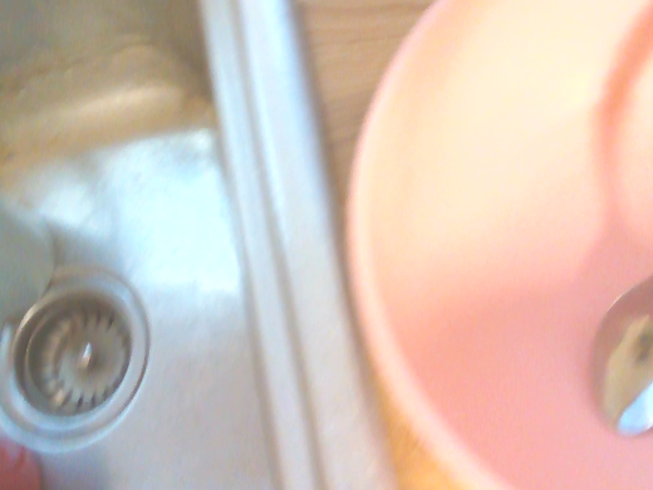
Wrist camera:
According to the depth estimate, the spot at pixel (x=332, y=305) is 12 inches from the camera.
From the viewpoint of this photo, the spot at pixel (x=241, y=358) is 19 inches away.
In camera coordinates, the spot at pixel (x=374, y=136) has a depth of 9 inches.
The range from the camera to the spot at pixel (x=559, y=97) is 11 inches.
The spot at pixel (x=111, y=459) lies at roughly 19 inches from the camera.
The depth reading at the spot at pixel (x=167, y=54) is 20 inches.
